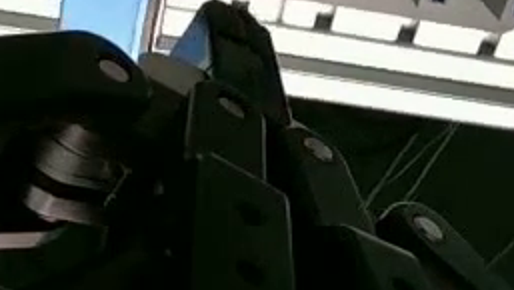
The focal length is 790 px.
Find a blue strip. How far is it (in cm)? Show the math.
Location: (105, 3)
Edge pixels: (62, 5), (145, 19)
Size in the image = √((145 − 62)² + (19 − 5)²) = 84 px
True size ≈ 2.0 cm
Depth = focal length × true size ÷ size in the image = 790 × 2.0 ÷ 84 = 18.8 cm
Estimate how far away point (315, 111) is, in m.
1.369
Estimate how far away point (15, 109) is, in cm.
10.1
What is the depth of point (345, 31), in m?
0.369
